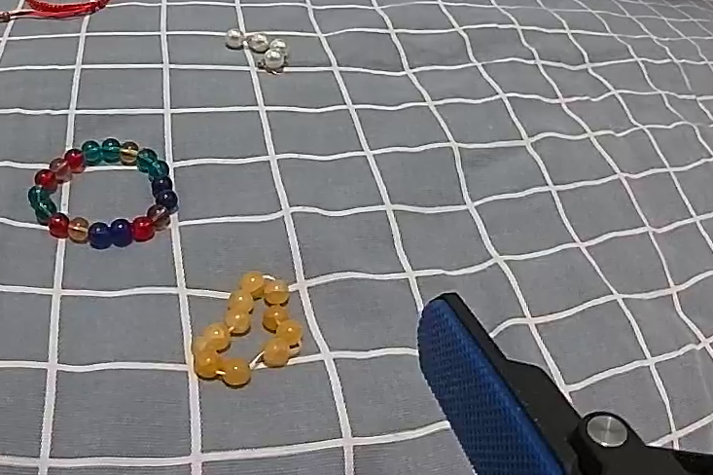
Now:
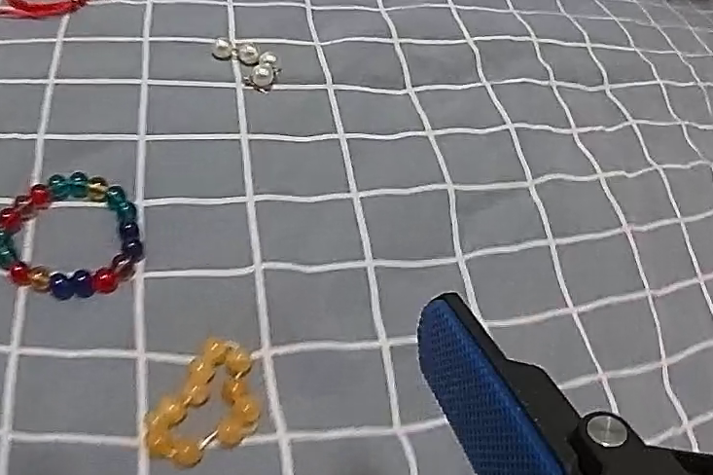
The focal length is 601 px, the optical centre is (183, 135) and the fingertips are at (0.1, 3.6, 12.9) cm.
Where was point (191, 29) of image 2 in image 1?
[204, 25]
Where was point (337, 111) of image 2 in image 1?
[344, 88]
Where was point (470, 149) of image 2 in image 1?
[468, 116]
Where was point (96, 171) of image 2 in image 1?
[127, 138]
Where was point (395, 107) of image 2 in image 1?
[396, 85]
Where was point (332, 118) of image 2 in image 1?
[340, 93]
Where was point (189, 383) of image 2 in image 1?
[231, 313]
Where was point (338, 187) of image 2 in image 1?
[352, 147]
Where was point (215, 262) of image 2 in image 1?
[246, 210]
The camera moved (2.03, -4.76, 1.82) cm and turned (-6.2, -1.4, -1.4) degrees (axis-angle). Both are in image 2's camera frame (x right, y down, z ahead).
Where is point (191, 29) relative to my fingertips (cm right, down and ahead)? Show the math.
In image 1: (204, 25)
Lens distortion: small
With the camera's turn undone = (204, 25) rotated by (6.2, 1.4, 1.4) degrees = (223, -43)
Disparity in y = -43 - 29 = -72 px
Pixels from centre = -43 - 135 = -178 px
Depth = (focal length · move down - pixels from centre · move ahead) / disparity = (601 · (-4.76) - (-178) · 1.82) / (-72) = (-2860.76 - (-323.96)) / (-72) = -2536.8 / (-72) = 35.2 cm
Right of the camera = (x - centre x) · depth / focal length = (191 - 183) · 35.2 / 601 = 0.5 cm
Down from the camera = (y - centre y) · depth / focal length = (29 - 135) · 35.2 / 601 = -6.2 cm
From the fingertips = (right, down, depth) - fingertips = (0.5, -6.2, 35.2) - (0.1, 3.6, 12.9) = (0.4, -9.8, 22.3) cm
Between the fingers? no
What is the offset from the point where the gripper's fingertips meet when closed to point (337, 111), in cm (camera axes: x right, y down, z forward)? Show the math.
In image 1: (344, 88)
Lens distortion: small
With the camera's turn undone = (344, 88) rotated by (6.2, 1.4, 1.4) degrees = (364, 25)
Disparity in y = 25 - 111 = -86 px
Pixels from centre = 25 - 135 = -110 px
Depth = (focal length · move down - pixels from centre · move ahead) / disparity = (601 · (-4.76) - (-110) · 1.82) / (-86) = (-2860.76 - (-200.2)) / (-86) = -2660.56 / (-86) = 30.9 cm
Right of the camera ≈ 8.1 cm
Down from the camera ≈ -1.3 cm
From the fingertips = (right, down, depth) - fingertips = (8.1, -1.3, 30.9) - (0.1, 3.6, 12.9) = (8.0, -4.9, 18.0) cm
Between the fingers? no
